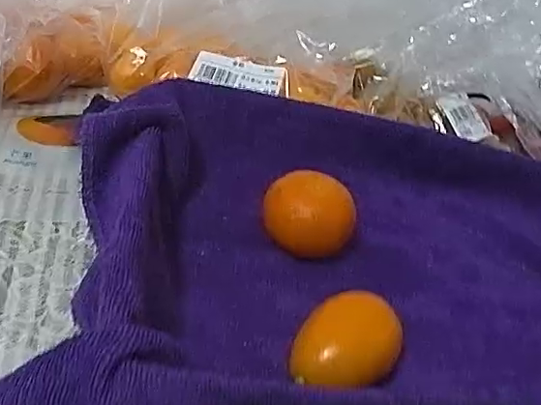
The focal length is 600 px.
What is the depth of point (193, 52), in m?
0.346
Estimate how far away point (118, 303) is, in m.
0.158
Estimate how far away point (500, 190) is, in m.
0.363
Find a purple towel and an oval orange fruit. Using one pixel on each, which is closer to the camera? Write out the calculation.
Purple towel: at (497, 258), depth ≈ 31.3 cm
Oval orange fruit: at (346, 341), depth ≈ 18.9 cm
Comparison: 18.9 < 31.3
Closer to the camera: oval orange fruit
